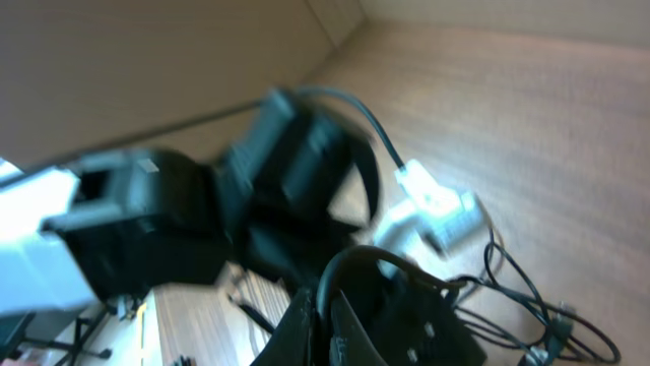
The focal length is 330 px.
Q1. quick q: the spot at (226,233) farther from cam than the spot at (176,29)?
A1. nope

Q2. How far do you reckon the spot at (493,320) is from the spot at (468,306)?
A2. ~25 millimetres

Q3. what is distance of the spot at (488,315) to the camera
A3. ~324 millimetres

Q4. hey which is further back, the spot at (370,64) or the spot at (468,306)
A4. the spot at (370,64)

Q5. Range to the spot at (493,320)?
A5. ~319 millimetres

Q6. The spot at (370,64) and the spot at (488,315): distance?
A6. ~523 millimetres

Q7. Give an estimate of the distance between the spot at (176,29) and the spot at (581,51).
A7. ~689 millimetres

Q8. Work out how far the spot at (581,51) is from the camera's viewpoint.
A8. ~426 millimetres

